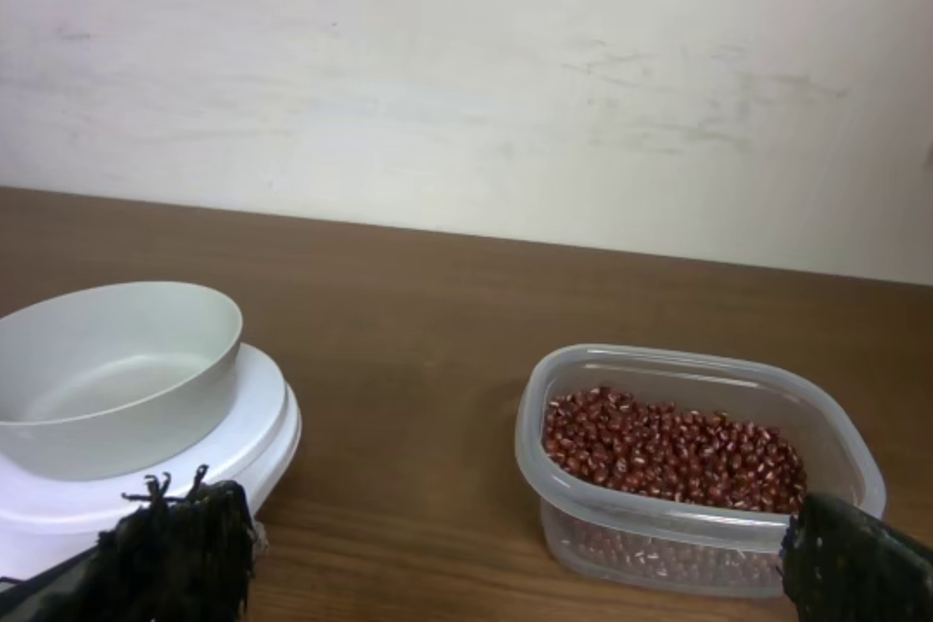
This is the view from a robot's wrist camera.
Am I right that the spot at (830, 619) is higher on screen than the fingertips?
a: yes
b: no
b: no
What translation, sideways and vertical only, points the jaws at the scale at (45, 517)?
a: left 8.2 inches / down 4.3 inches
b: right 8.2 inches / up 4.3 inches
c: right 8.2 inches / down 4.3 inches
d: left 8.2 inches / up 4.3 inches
a: left 8.2 inches / down 4.3 inches
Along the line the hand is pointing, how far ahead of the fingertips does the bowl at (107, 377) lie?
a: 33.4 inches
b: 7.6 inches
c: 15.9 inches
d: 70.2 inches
b: 7.6 inches
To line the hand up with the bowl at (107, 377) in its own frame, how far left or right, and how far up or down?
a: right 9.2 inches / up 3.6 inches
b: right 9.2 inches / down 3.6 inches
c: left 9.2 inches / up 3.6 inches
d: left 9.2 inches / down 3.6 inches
d: left 9.2 inches / down 3.6 inches
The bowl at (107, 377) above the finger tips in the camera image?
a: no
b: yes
b: yes
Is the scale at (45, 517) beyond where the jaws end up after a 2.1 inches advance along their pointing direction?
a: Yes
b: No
a: Yes
